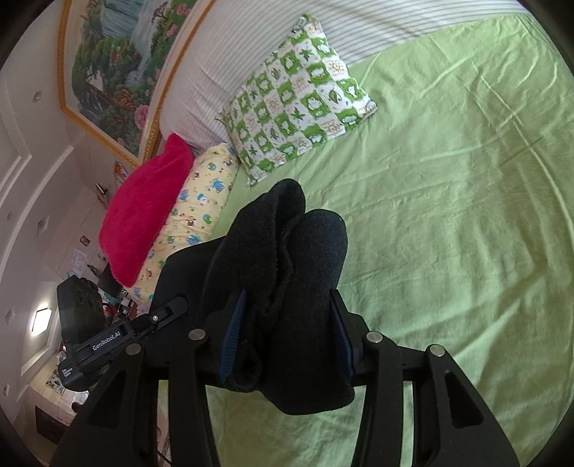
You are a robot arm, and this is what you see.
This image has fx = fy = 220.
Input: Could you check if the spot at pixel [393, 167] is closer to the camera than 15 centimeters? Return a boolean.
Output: False
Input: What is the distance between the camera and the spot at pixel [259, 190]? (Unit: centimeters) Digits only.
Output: 48.9
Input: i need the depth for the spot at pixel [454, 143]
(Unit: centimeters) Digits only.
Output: 17.6
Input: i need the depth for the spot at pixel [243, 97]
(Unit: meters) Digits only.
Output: 0.408
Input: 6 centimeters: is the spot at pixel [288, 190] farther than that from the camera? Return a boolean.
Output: True
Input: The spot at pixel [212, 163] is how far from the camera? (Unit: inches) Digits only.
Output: 22.7
